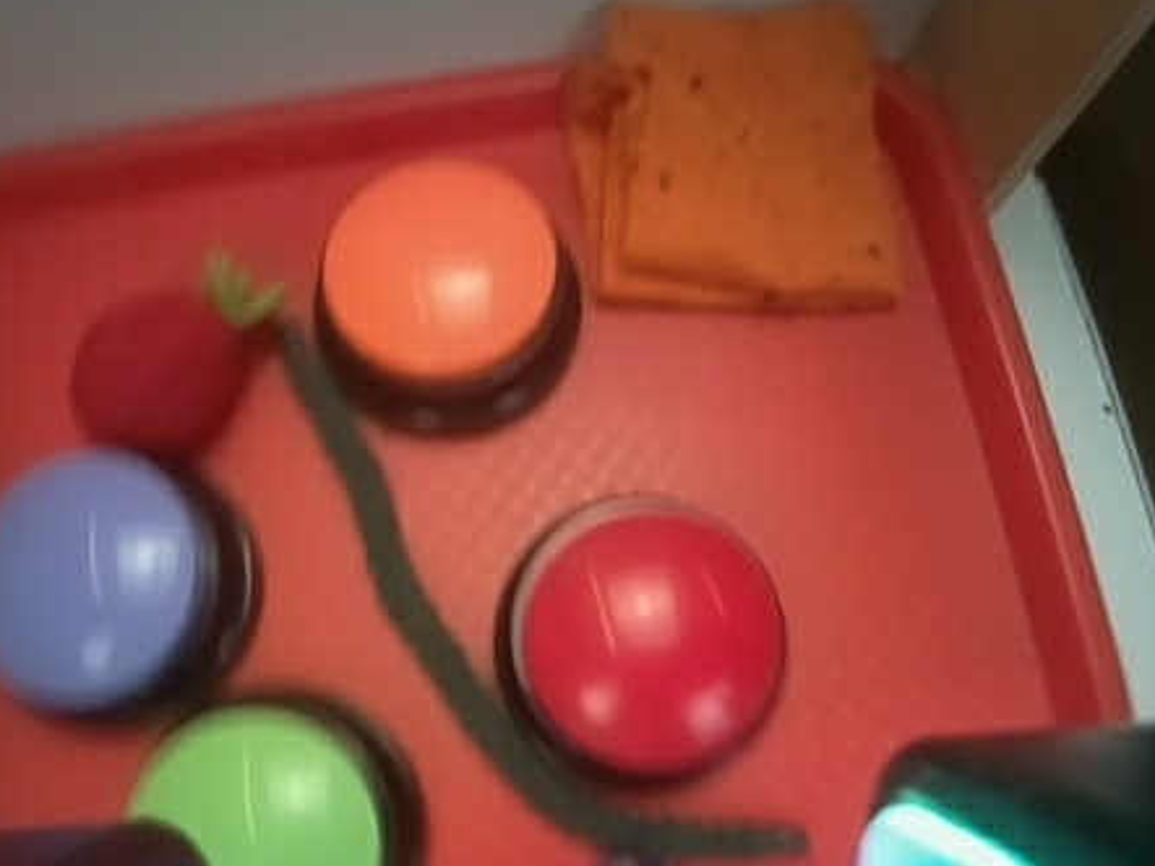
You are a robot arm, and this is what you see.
Estimate the red button at (645,619)'s real width, not how big it looks in the image. I need it in cm. A rough figure will do. Digits only.
8
Order the red button at (645,619) and the red tray by distance to the camera: which is closest?
red button
Give the 3D distance separating the red tray at (877,449) and the red button at (645,619). I need it in cm. A rough figure will do. Digits only.
10
